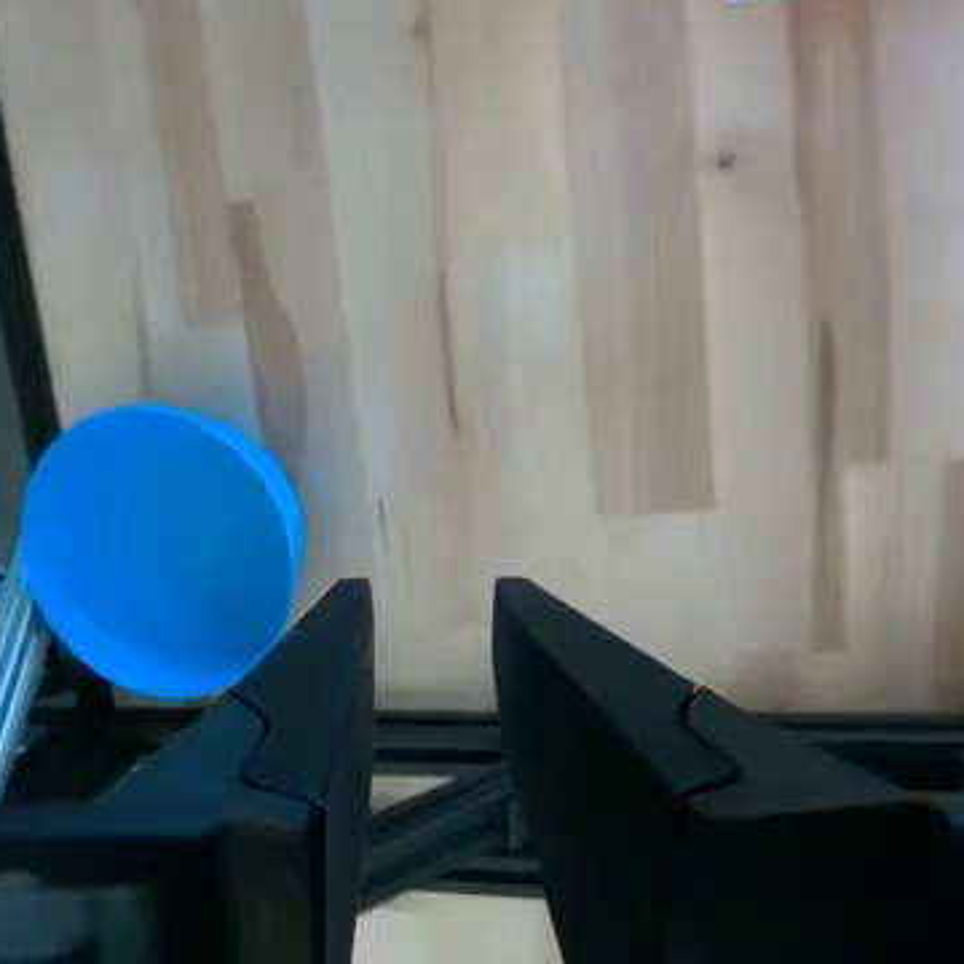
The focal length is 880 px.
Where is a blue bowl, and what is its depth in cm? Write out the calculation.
Position in the image: (162, 512)
Edges: (26, 507), (293, 596)
Apparent size = sqrt((293 - 26)^2 + (596 - 507)^2) = 281 px
Actual size: about 11.7 cm
Depth = focal length * actual size / apparent size = 880 * 11.7 / 281 = 36.6 cm
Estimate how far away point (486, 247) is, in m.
0.33
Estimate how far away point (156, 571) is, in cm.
37.1
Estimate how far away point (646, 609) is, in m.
0.34
